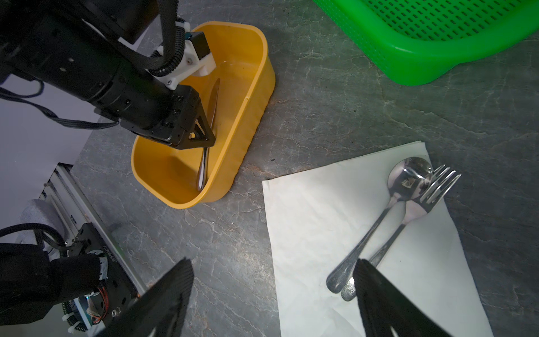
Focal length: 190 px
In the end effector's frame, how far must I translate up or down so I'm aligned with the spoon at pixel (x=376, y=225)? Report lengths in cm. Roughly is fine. 6 cm down
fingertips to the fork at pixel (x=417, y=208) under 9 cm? No
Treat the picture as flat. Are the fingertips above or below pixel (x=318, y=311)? Above
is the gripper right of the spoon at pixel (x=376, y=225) No
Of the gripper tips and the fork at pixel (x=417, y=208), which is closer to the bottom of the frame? The gripper tips
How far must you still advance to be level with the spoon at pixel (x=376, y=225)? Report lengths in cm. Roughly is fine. About 9 cm
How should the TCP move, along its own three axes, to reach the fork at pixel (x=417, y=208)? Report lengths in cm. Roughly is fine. 15 cm right, 4 cm down, 9 cm forward
